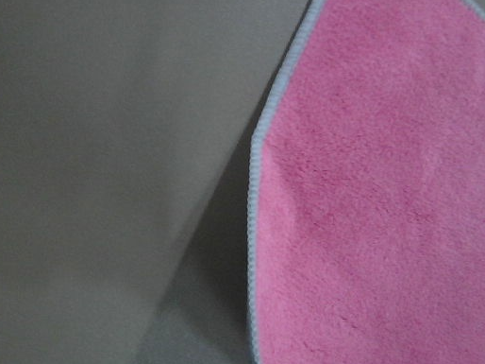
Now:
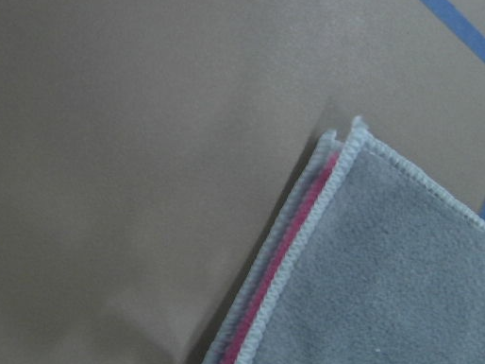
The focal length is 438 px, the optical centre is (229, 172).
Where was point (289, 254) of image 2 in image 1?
moved
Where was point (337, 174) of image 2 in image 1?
moved
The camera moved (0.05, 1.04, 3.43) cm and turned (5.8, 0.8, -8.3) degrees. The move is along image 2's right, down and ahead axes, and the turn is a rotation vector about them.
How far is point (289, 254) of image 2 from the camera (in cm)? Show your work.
Match in image 1: it moved, so can't triangulate
Depth by eye ≈ 16.5 cm
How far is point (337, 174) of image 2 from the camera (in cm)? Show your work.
Match in image 1: it moved, so can't triangulate
Depth by eye ≈ 16.9 cm
